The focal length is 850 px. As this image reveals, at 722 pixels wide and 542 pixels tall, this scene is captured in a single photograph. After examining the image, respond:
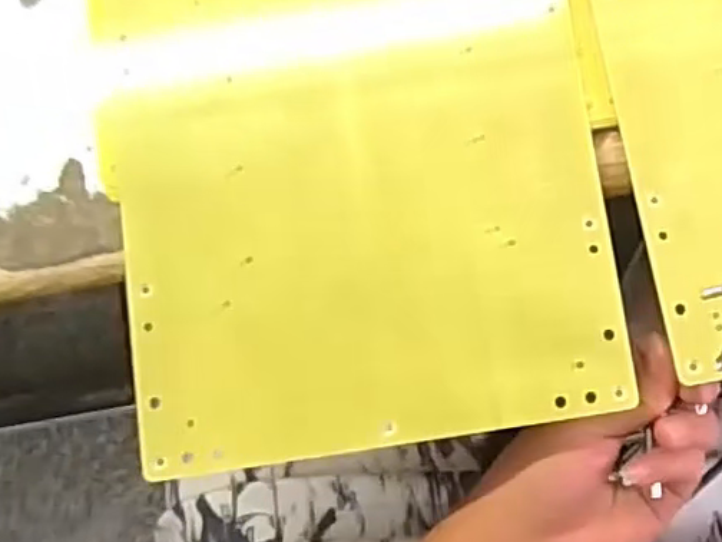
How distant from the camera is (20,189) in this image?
378 mm

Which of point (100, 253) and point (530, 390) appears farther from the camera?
point (100, 253)

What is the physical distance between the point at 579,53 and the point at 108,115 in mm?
199

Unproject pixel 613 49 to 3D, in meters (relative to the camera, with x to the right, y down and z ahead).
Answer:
(0.107, -0.093, 0.349)

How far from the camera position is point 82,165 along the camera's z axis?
37.6 centimetres

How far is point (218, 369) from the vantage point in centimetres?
34.7

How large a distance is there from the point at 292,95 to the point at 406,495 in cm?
20.9

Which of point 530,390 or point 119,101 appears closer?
point 530,390

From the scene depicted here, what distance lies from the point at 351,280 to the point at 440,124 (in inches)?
2.94

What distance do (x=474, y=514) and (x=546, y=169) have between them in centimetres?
14.8

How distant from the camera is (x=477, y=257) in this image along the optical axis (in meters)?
0.34

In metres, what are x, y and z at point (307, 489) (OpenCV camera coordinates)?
(-0.026, 0.113, 0.445)

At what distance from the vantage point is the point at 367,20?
36.5 centimetres

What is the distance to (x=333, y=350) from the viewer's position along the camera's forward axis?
1.127 feet

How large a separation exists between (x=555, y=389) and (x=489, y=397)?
2.6cm

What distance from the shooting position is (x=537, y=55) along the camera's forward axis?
0.35m

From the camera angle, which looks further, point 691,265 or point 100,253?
point 100,253

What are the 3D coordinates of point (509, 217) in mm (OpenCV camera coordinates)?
(61, -22, 342)

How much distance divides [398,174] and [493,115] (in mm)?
47

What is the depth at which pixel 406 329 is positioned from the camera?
0.34 metres

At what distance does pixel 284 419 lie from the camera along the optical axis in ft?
1.13
